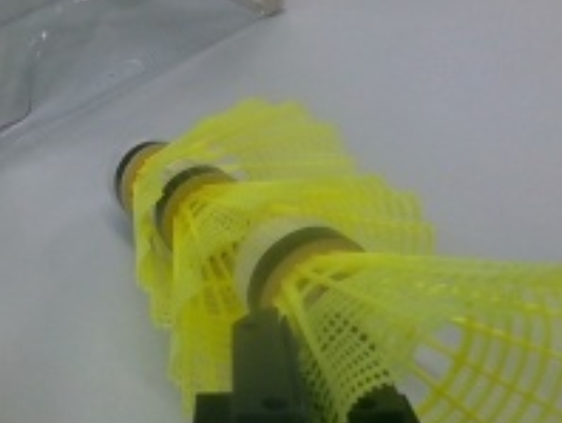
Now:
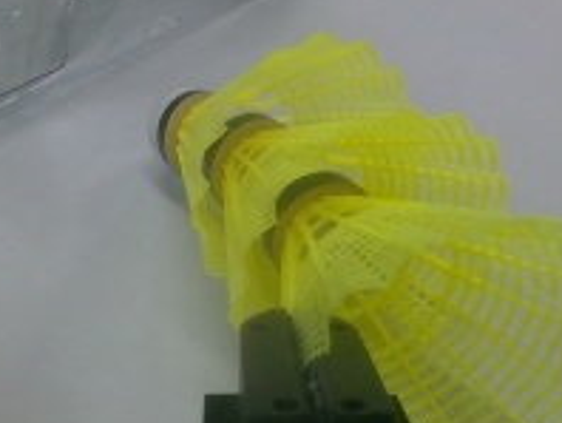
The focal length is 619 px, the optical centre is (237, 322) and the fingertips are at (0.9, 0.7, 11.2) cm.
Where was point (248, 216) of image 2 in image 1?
[191, 269]
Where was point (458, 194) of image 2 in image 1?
[392, 244]
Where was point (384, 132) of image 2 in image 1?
[322, 185]
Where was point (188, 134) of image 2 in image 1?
[142, 186]
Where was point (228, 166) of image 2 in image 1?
[177, 219]
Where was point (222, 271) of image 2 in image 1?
[169, 322]
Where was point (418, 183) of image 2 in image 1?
[358, 231]
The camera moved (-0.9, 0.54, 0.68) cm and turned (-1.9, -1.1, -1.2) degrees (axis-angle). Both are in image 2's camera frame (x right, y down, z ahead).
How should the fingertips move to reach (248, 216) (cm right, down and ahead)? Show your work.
Match in image 1: (191, 269)
Lens distortion: small
Without the rotation = (191, 269) rotated by (1.9, 1.1, 1.2) degrees = (204, 248)
Shift in x = 204 - 248 = -44 px
Pixels from centre = 204 - 237 = -33 px
Depth = (focal length × move right - pixels from centre × move ahead) / shift = (619 × (-0.9) - (-33) × 0.68) / (-44) = (-557.1 - (-22.44)) / (-44) = -534.66 / (-44) = 12.2 cm
Right of the camera = (x - centre x) × depth / focal length = (248 - 237) × 12.2 / 619 = 0.2 cm
Down from the camera = (y - centre y) × depth / focal length = (216 - 322) × 12.2 / 619 = -2.1 cm
Offset = (right, down, depth) - fingertips = (0.2, -2.1, 12.2) - (0.9, 0.7, 11.2) = (-0.7, -2.8, 1.0) cm
Between the fingers? no
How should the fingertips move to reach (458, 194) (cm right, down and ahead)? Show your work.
Match in image 1: (392, 244)
Lens distortion: small
Without the rotation = (392, 244) rotated by (1.9, 1.1, 1.2) degrees = (407, 226)
Shift in x = 407 - 458 = -51 px
Pixels from centre = 407 - 237 = 170 px
Depth = (focal length × move right - pixels from centre × move ahead) / shift = (619 × (-0.9) - 170 × 0.68) / (-51) = (-557.1 - 115.6) / (-51) = -672.7 / (-51) = 13.2 cm
Right of the camera = (x - centre x) × depth / focal length = (458 - 237) × 13.2 / 619 = 4.7 cm
Down from the camera = (y - centre y) × depth / focal length = (194 - 322) × 13.2 / 619 = -2.7 cm
Offset = (right, down, depth) - fingertips = (4.7, -2.7, 13.2) - (0.9, 0.7, 11.2) = (3.8, -3.4, 2.0) cm
Between the fingers? no
